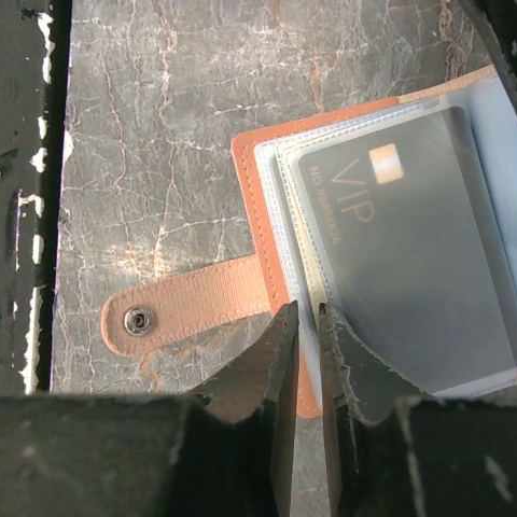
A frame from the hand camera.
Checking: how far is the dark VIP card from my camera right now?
roughly 6 inches
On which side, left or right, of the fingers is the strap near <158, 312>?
left
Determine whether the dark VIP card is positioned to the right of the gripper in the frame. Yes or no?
yes
